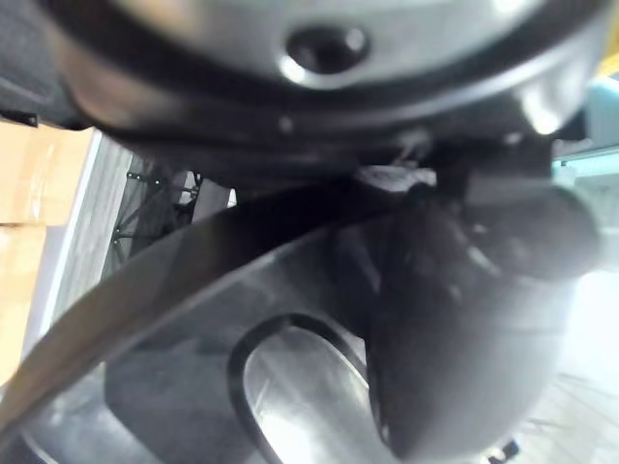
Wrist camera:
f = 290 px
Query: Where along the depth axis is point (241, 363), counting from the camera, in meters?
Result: 0.080m
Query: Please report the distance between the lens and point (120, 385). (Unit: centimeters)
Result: 7.2cm
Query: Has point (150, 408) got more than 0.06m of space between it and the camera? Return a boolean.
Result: true
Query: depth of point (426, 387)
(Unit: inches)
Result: 2.4in
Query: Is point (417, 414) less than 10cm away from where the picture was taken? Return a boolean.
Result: true
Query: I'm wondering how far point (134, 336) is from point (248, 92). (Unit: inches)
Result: 2.1in
